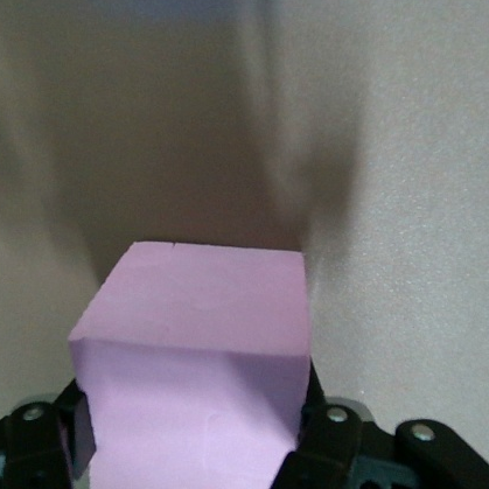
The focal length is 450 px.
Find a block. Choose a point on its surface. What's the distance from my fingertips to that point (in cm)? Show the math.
Where the fingertips would meet: pixel (202, 384), depth ≈ 16.4 cm
Block: pixel (189, 343), depth ≈ 11.5 cm
Ahead = object depth - fingertip depth = 11.5 - 16.4 = -4.9 cm
Right of the fingertips ≈ 0.0 cm
Down from the fingertips ≈ -2.9 cm
Straight-line distance = √(ahead² + right² + down²) = √((-4.9)² + 0.0² + (-2.9)²) = 5.7 cm
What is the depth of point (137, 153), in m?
0.158
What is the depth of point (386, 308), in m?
0.167
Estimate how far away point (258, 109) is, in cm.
14.6
